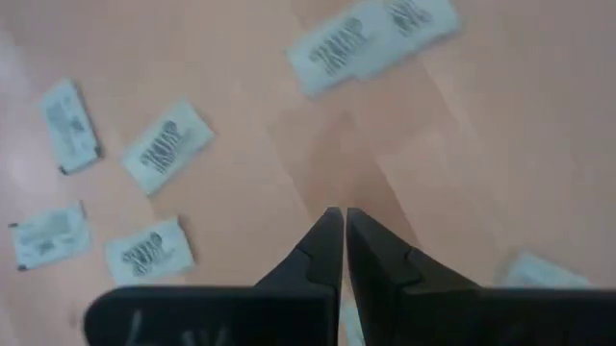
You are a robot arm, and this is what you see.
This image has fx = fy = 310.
How much more distant from the viewpoint is the point at (463,181) than the point at (379,298)? -> 10.0 cm
Can you measure the point at (379,298) to the point at (16,18)? -> 31.4 cm
depth from camera for the point at (70,47) -> 22.0 cm
Work out how far the point at (463,181) is from the point at (392,198). -> 3.9 cm
Quick one: depth of the point at (16,18)? -> 22.9 cm
What distance is there between the point at (70,47) and the point at (583,252)? -> 34.1 cm
